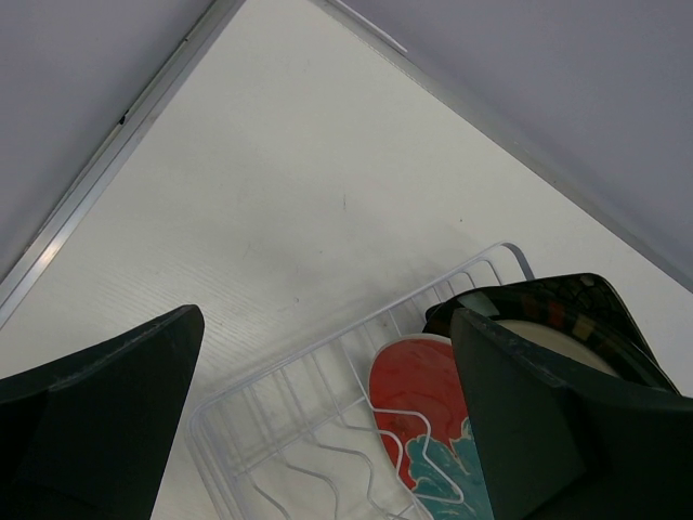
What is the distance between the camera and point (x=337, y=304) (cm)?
Point (x=337, y=304) sits 41.5 cm from the camera.
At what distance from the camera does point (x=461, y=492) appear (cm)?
Along the camera's viewing axis, point (x=461, y=492) is 32.5 cm out.
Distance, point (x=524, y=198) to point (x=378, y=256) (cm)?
The Euclidean distance from point (x=524, y=198) to point (x=378, y=256) measures 23.3 cm.
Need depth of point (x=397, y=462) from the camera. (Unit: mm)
In camera coordinates, point (x=397, y=462) has a depth of 351 mm.
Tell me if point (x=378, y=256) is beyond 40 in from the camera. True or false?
False.
